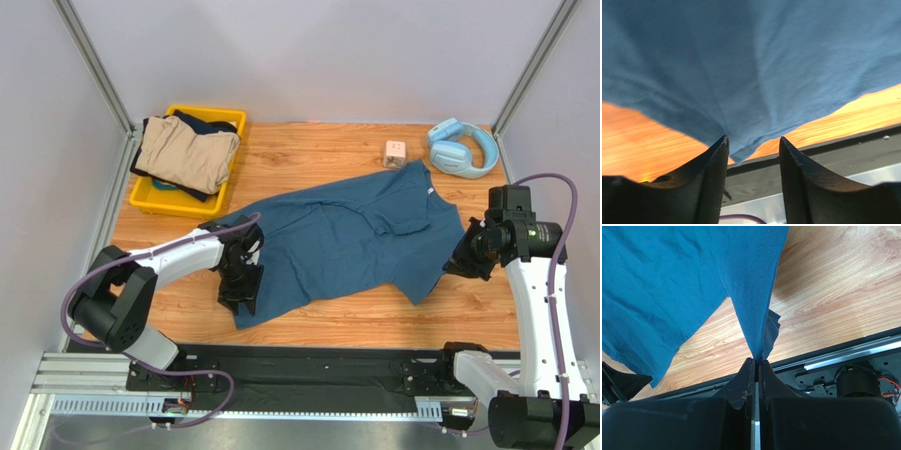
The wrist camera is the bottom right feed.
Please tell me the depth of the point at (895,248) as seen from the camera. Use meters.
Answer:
about 0.233 meters
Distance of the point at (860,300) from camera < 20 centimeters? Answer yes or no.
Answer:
no
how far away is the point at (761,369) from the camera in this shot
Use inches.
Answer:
about 4.6 inches
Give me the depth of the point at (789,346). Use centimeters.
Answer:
about 35.2 centimeters
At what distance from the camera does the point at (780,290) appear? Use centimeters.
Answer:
about 30.6 centimeters
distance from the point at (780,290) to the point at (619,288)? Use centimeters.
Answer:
about 33.0 centimeters
